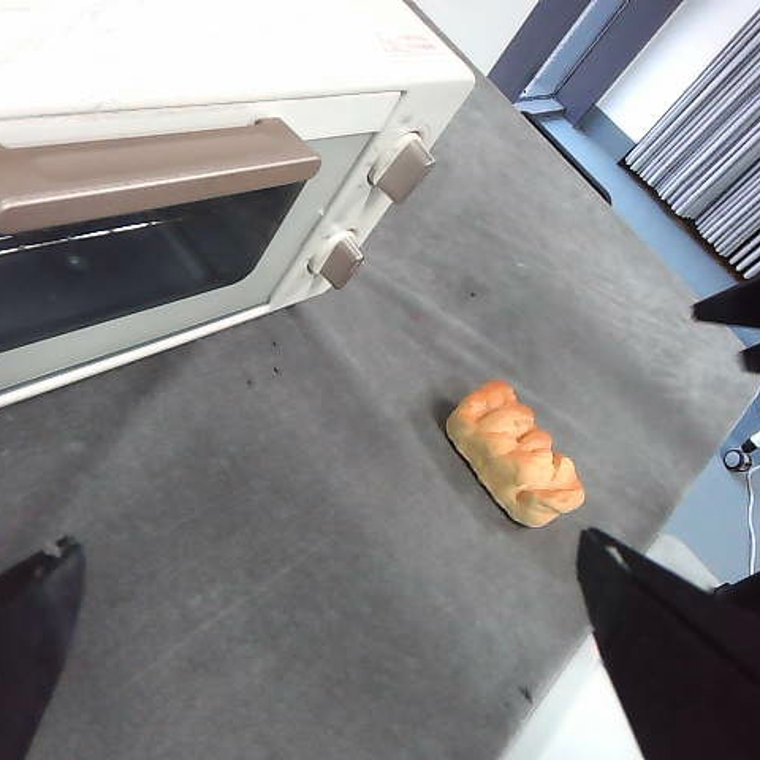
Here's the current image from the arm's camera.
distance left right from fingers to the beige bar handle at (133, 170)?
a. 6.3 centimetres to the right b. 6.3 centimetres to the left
b.
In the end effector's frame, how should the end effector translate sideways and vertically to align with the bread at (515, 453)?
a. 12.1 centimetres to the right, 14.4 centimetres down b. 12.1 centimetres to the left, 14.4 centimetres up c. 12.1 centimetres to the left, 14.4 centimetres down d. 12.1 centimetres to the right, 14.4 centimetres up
a.
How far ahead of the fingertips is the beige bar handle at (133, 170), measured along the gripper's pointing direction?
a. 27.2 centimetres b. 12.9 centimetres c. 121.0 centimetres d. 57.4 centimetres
b.
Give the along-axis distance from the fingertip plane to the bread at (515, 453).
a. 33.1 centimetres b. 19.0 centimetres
a.
